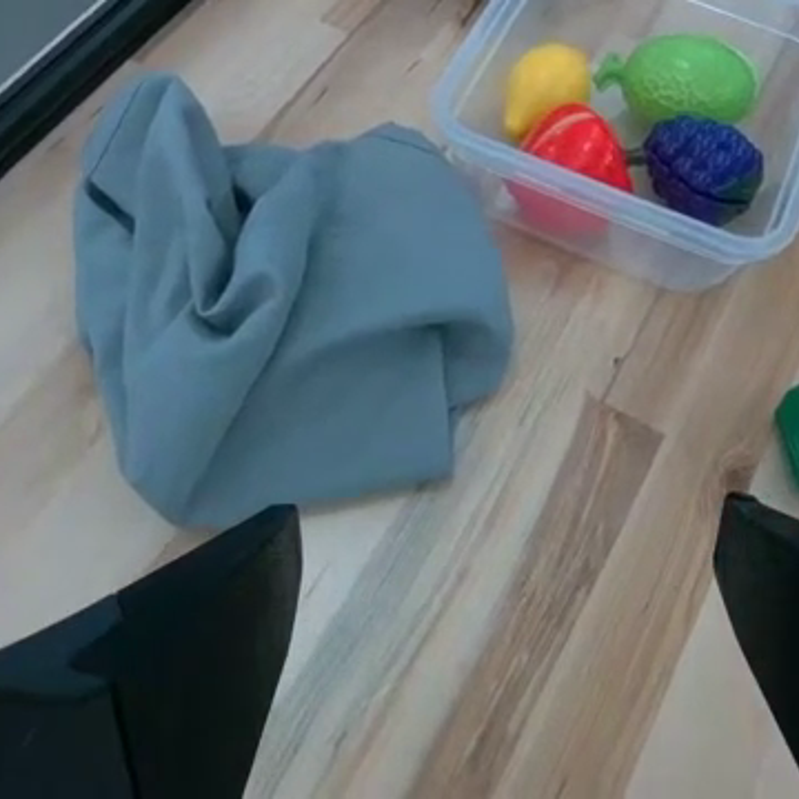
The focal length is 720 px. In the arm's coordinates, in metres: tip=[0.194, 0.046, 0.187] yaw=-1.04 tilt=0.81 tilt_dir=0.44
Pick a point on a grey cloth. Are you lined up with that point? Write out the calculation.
Grey cloth: pixel (276, 311)
Spot straight below the gripper: (420, 674)
Error right in the image ≈ -0.060 m
Error up in the image ≈ 0.121 m
Image right, in the arm's axes = (cos(yaw), sin(yaw)) = (cos(-1.04), sin(-1.04)) = (0.506, -0.862)
Image up, in the arm's axes = (-sin(yaw), cos(yaw)) = (0.862, 0.506)
Move = error right × image right + error up × image up = -0.060 × (0.506, -0.862) + 0.121 × (0.862, 0.506) = (0.074, 0.113) m
Goal = tip + move = (0.194, 0.046) + (0.074, 0.113) = (0.268, 0.159) m
Length of the move = √(0.074² + 0.113²) = 0.135 m
Lined up (within 0.02 m)? 0.135 ≥ 0.02, so no
